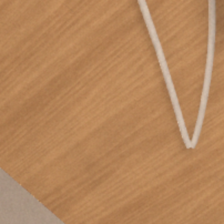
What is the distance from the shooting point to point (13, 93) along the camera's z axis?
435 millimetres

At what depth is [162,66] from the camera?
1.281 feet

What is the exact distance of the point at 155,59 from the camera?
1.297 ft

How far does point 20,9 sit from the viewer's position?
40.1cm

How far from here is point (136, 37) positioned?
391 mm
